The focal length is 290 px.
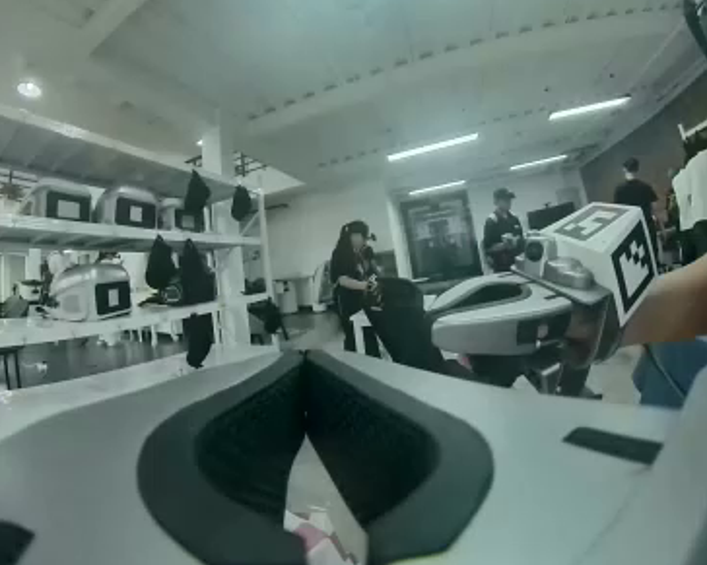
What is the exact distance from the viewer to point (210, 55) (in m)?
1.647

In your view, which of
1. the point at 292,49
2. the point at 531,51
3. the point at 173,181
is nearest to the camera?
the point at 173,181

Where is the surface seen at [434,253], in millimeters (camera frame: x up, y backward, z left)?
(551, -5950, -1625)

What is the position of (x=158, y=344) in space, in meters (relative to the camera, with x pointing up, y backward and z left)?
(-1.040, -3.762, 2.775)

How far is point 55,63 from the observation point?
89.1cm

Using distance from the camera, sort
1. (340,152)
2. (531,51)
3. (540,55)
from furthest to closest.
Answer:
1. (340,152)
2. (540,55)
3. (531,51)

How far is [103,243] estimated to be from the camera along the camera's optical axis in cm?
135.1

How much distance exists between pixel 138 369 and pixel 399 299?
1608 millimetres

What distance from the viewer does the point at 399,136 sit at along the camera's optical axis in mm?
4016

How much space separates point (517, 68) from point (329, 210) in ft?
12.737

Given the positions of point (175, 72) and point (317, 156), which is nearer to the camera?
point (175, 72)

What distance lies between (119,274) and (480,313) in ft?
5.034

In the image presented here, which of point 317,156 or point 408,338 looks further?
point 317,156

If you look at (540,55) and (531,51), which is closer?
(531,51)

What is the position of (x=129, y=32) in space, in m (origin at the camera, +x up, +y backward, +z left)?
(1.643, -1.129, 1.474)

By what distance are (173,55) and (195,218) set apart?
1.367 m

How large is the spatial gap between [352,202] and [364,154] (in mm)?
1176

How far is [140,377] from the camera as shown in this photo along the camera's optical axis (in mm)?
1433

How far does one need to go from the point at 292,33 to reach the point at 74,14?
5.184 feet

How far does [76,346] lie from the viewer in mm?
3244

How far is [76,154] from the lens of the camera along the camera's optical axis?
37.20 inches

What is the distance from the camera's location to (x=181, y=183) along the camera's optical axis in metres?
1.663

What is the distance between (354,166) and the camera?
4.735 meters
